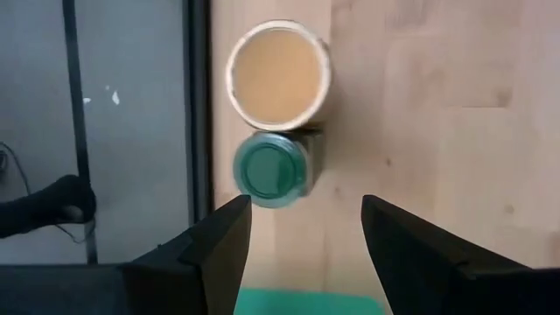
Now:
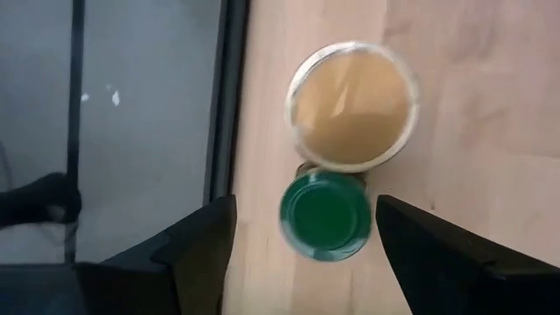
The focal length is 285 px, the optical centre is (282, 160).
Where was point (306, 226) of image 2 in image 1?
[254, 180]
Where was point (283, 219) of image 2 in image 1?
[237, 178]
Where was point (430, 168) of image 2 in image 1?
[383, 129]
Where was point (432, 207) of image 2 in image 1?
[388, 162]
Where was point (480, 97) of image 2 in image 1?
[421, 60]
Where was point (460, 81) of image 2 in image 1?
[402, 47]
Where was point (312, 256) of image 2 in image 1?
[262, 205]
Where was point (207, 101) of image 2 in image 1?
[182, 91]
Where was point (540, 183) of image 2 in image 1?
[480, 132]
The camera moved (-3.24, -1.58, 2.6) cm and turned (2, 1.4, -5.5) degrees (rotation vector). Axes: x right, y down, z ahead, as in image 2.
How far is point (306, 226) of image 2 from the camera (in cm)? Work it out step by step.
Same point in image 1: (254, 180)
Lens distortion: small
Corrected for the turn = (254, 180) rotated by (-2, -1.4, 5.5) degrees = (245, 187)
Shift in x = 245 - 306 = -61 px
Pixels from centre = 245 - 282 = -37 px
Depth = (focal length · move right - pixels from centre · move ahead) / shift = (285 · (-3.24) - (-37) · 2.6) / (-61) = (-923.4 - (-96.2)) / (-61) = -827.2 / (-61) = 13.6 cm
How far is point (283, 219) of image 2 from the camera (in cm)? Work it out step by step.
Same point in image 1: (237, 178)
Lens distortion: small
Corrected for the turn = (237, 178) rotated by (-2, -1.4, 5.5) degrees = (228, 183)
Shift in x = 228 - 283 = -55 px
Pixels from centre = 228 - 282 = -54 px
Depth = (focal length · move right - pixels from centre · move ahead) / shift = (285 · (-3.24) - (-54) · 2.6) / (-55) = (-923.4 - (-140.4)) / (-55) = -783 / (-55) = 14.2 cm
